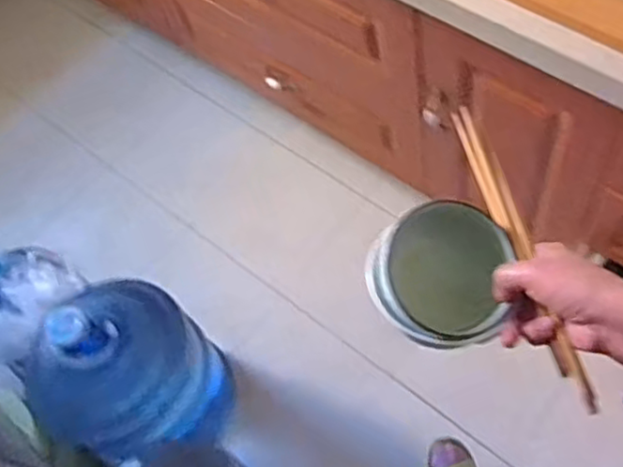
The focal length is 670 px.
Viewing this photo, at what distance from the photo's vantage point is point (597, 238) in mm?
1055

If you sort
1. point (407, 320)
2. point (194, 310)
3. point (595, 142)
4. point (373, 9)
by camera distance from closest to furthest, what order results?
point (407, 320)
point (595, 142)
point (373, 9)
point (194, 310)

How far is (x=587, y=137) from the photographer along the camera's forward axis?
88.4 cm

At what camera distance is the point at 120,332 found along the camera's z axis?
107.8 centimetres

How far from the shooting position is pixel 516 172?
1059mm

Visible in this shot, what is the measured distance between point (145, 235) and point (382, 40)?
81.2cm

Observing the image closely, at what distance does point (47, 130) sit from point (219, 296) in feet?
2.106

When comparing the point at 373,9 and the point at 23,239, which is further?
the point at 23,239

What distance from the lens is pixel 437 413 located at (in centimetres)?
132.5

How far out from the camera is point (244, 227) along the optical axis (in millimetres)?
1582

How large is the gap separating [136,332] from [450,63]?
63.1cm

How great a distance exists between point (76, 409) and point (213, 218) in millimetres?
523

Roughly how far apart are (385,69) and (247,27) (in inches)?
15.23

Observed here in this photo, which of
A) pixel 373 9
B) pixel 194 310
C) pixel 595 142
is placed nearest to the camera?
pixel 595 142

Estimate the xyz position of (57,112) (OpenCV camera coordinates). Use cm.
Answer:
(-63.4, -31.7, 176.5)

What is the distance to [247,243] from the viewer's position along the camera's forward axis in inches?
61.59

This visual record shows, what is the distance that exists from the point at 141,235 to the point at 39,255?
14.89 inches

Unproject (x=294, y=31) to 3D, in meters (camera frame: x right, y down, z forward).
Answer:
(-0.033, -0.384, 1.238)

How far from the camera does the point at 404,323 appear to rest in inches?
19.68

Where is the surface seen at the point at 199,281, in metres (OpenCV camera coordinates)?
(-0.237, 0.097, 1.539)

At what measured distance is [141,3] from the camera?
1632mm

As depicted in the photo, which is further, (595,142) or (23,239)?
(23,239)

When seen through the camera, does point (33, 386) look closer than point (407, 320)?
No
